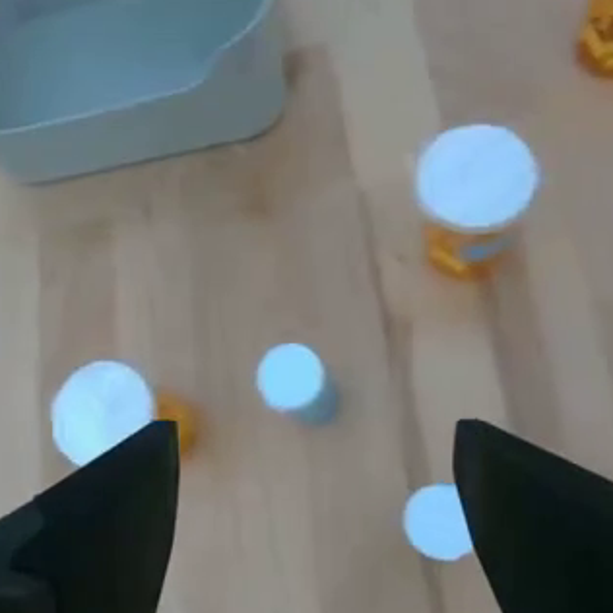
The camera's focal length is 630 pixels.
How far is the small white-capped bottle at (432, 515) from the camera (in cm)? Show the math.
Actual size: about 2.5 cm
Opposite edges: (425, 488), (444, 561)
Size in the image = sqrt((444 - 425)^2 + (561 - 488)^2) = 75 px
Depth = focal length * actual size / size in the image = 630 * 2.5 / 75 = 21.0 cm
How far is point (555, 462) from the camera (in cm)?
8.6
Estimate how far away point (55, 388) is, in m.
0.34
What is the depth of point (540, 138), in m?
0.31
